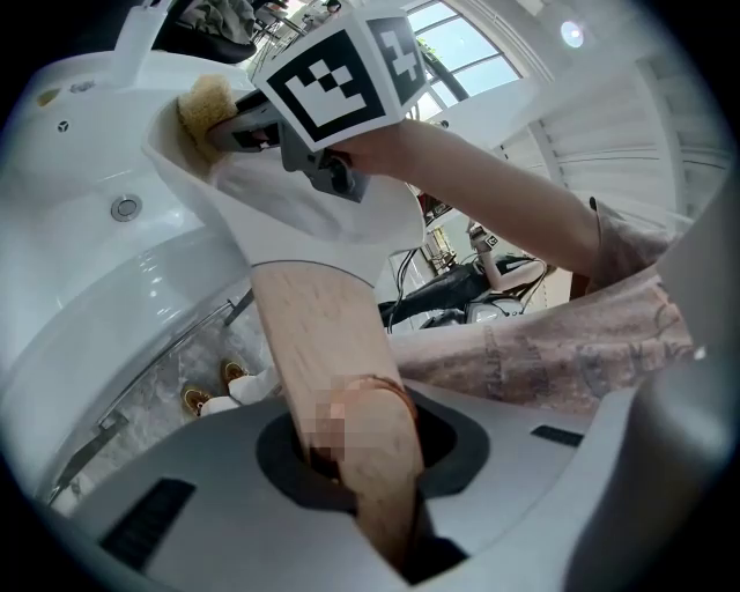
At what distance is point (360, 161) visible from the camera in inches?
5.33

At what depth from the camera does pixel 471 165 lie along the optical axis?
10.9 centimetres

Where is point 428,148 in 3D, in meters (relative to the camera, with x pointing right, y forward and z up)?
(0.045, 0.110, 0.115)

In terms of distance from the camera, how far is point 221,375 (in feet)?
1.990

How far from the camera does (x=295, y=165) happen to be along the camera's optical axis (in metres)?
0.115

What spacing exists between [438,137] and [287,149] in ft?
0.386

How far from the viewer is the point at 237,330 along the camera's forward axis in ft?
2.459

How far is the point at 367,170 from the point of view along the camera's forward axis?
14.3 centimetres

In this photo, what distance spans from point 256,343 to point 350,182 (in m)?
0.940

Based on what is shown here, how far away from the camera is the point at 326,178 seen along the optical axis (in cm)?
15.5

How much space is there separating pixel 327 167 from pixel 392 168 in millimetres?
62

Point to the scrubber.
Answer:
[207,103]

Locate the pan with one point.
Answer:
[301,209]

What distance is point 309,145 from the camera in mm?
93

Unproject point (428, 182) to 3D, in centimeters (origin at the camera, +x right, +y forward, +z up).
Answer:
(4.8, 12.8, 9.5)
